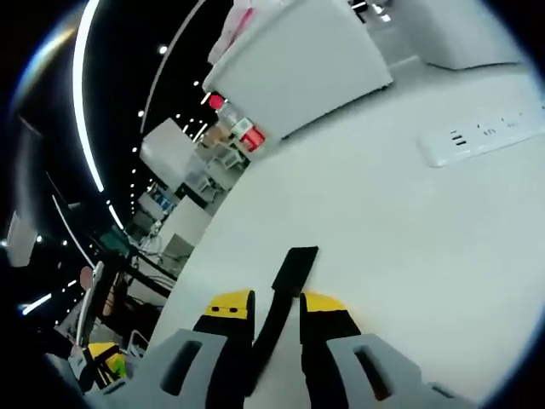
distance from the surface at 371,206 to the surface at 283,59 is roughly 0.339 meters
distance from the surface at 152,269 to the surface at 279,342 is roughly 1.578 meters
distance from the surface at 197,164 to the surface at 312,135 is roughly 3.745 meters
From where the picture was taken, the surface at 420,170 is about 0.119 meters away.
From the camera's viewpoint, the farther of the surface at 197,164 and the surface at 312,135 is the surface at 197,164.
